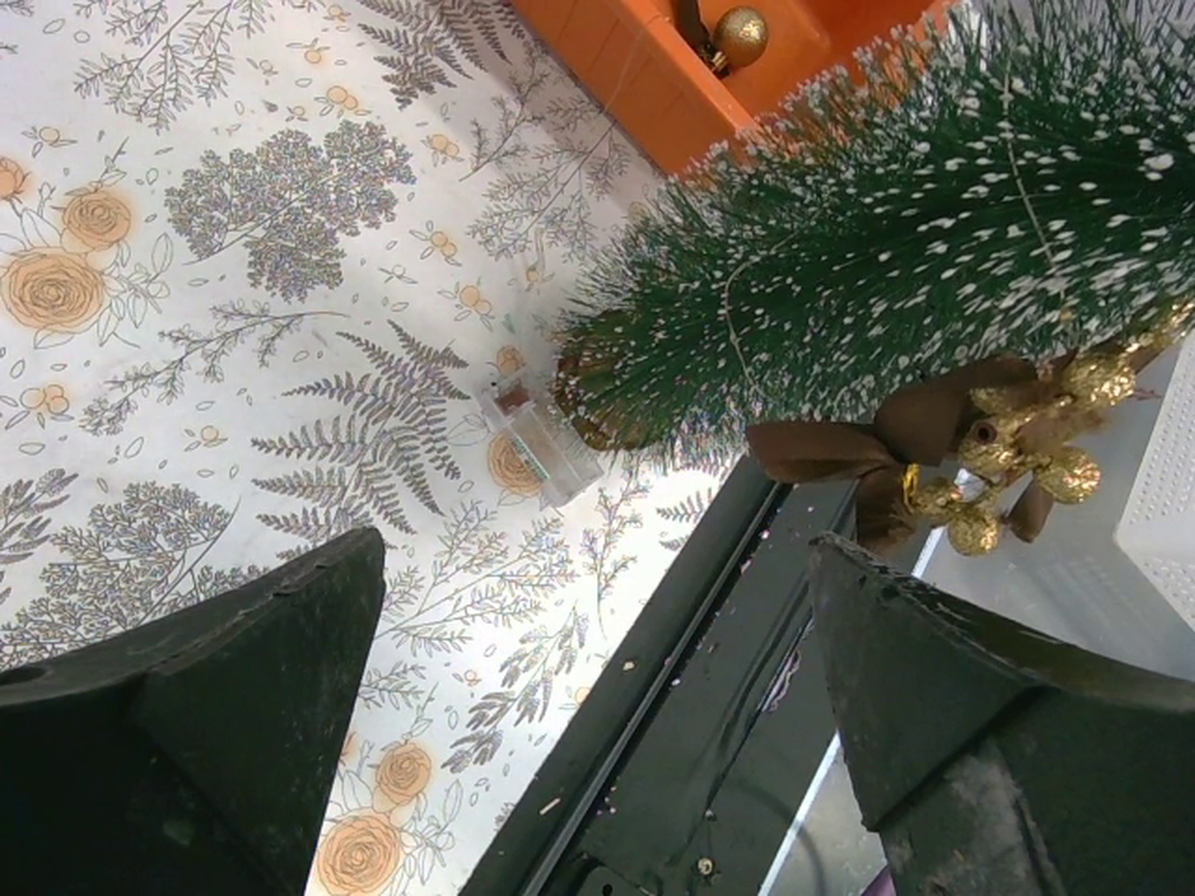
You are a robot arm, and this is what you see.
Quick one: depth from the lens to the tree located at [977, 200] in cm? 15.0 cm.
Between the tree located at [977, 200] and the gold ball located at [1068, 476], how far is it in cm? 7.4 cm.
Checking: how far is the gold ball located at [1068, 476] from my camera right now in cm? 17.7 cm.
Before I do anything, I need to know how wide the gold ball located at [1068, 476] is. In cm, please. 1.3 cm.
